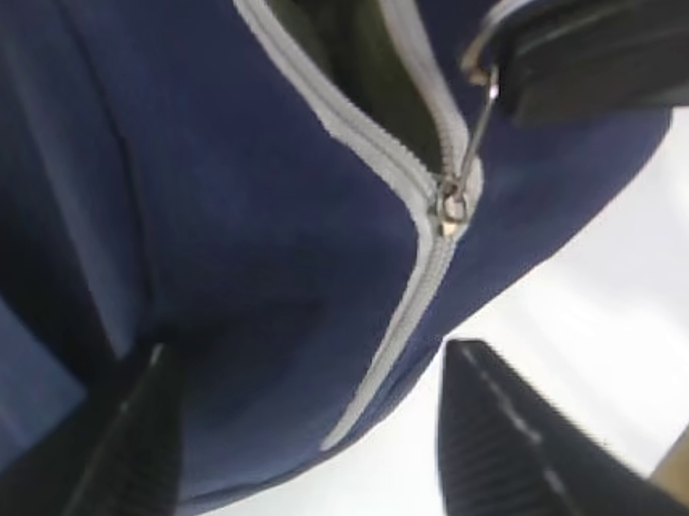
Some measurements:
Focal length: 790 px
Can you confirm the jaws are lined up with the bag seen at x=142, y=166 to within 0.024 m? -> nope
